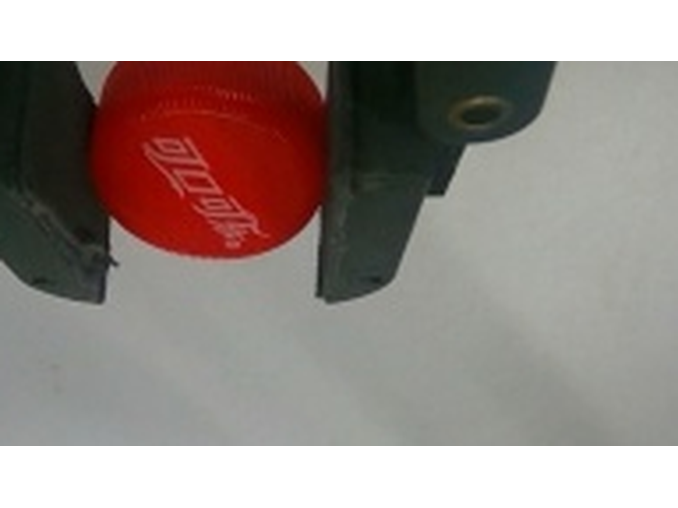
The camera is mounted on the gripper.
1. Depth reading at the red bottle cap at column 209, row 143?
roughly 0.085 meters
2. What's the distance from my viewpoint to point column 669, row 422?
roughly 0.213 meters
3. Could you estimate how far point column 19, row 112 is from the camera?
roughly 0.073 meters
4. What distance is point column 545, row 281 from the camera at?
roughly 0.186 meters
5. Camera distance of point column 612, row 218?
roughly 0.181 meters
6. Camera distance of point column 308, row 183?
roughly 0.090 meters
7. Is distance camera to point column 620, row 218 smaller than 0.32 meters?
yes
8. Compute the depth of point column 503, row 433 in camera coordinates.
roughly 0.207 meters
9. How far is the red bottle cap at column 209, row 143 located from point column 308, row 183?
roughly 0.013 meters
